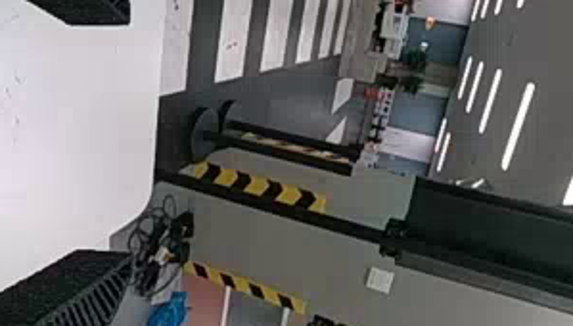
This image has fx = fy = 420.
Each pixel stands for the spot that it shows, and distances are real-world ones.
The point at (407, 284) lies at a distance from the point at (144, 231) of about 1.39 m.
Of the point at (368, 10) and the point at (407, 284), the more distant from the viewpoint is the point at (368, 10).
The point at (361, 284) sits 2.33 m from the camera.
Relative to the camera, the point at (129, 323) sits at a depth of 2.20 m.
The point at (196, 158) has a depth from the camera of 2.38 m.
